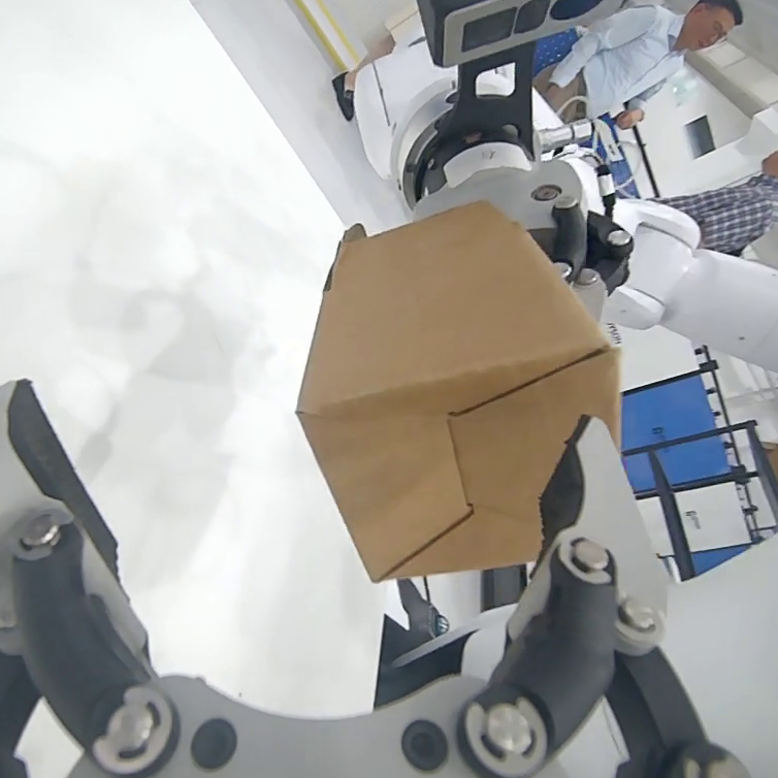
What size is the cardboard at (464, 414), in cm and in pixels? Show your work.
Actual size ≈ 13.1 cm
Opposite edges: (422, 221), (498, 566)
Size in pixels = √((498 − 422)² + (566 − 221)²) = 353 px
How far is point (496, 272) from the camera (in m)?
0.152
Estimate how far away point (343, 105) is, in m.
2.452
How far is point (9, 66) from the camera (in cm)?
32.6
